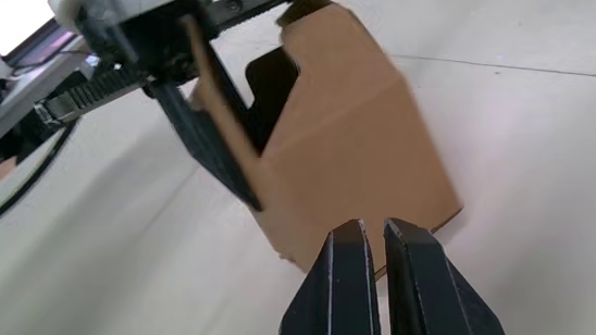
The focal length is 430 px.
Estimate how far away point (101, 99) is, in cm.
18.3
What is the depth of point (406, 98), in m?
0.167
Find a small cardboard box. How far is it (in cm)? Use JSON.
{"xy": [349, 152], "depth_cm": 16.3}
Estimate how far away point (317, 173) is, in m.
0.160
